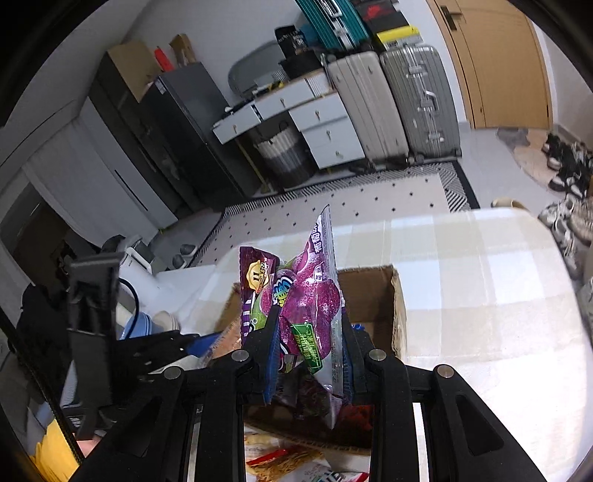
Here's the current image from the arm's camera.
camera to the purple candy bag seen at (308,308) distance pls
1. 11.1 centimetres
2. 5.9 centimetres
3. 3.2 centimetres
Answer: 1. 11.1 centimetres
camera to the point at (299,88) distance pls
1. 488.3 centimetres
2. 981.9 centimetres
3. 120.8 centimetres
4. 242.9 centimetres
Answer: 3. 120.8 centimetres
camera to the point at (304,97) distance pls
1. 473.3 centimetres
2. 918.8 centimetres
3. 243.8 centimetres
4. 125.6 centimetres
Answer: 4. 125.6 centimetres
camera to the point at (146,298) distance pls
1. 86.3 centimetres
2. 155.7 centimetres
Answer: 1. 86.3 centimetres
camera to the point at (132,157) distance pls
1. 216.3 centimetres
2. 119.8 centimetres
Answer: 1. 216.3 centimetres
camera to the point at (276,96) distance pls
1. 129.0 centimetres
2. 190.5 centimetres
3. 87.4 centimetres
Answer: 1. 129.0 centimetres
